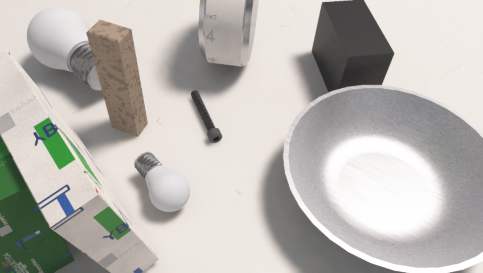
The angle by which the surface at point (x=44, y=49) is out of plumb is 18 deg.
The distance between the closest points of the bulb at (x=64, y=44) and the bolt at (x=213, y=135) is 5.2 cm.
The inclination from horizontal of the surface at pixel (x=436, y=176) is 26 deg.
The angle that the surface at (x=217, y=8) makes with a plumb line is 30 deg.
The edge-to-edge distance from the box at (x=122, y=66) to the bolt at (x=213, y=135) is 3.5 cm.
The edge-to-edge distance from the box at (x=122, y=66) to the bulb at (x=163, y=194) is 2.6 cm.
